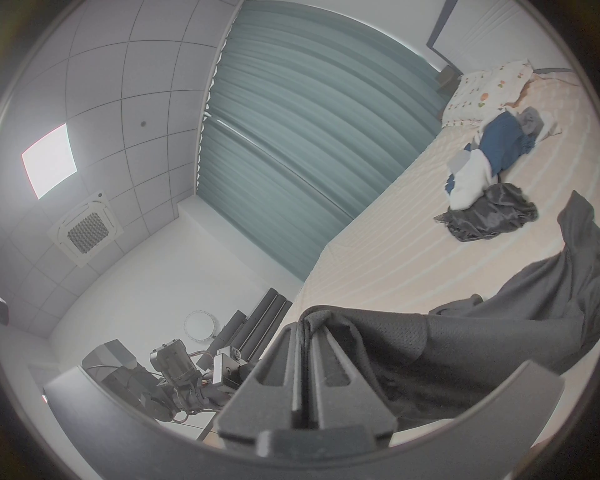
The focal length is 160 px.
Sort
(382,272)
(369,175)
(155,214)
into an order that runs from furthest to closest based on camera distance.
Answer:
(155,214)
(369,175)
(382,272)

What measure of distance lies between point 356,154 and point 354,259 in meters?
1.134

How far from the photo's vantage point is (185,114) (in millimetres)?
1555

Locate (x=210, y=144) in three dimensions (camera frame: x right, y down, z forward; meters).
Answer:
(-1.374, -1.467, 2.081)

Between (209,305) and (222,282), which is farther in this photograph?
(222,282)

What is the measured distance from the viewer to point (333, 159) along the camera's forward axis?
1561mm

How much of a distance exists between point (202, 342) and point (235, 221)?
2124 millimetres

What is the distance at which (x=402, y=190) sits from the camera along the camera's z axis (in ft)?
2.894

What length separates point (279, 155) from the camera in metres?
1.777

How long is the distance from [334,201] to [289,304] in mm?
1870

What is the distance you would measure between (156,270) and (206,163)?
202.6 centimetres

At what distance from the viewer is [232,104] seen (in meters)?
1.573

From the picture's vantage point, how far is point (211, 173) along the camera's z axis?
2426 mm

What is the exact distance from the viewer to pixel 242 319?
2.245 m

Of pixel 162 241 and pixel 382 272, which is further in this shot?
pixel 162 241

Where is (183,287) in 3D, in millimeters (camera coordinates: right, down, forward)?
(-1960, 804, 2321)

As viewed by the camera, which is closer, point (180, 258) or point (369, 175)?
point (369, 175)

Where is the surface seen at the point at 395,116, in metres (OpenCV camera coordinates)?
(0.843, -1.085, 1.070)

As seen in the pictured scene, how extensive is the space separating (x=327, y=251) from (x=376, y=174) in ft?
3.016

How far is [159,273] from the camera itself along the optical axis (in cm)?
222.1

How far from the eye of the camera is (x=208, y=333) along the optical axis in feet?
7.067

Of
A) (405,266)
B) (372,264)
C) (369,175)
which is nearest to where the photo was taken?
(405,266)

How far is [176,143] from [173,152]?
148 mm
